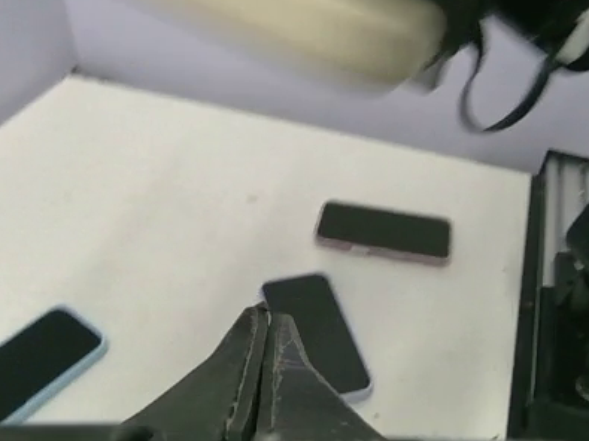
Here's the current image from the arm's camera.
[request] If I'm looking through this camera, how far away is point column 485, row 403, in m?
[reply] 0.502 m
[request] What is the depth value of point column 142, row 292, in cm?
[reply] 58.5 cm
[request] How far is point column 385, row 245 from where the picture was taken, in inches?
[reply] 25.2 in
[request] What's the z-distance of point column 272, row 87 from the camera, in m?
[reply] 0.873 m
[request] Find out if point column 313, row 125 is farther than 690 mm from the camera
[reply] yes
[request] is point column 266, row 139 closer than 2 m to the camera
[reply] yes
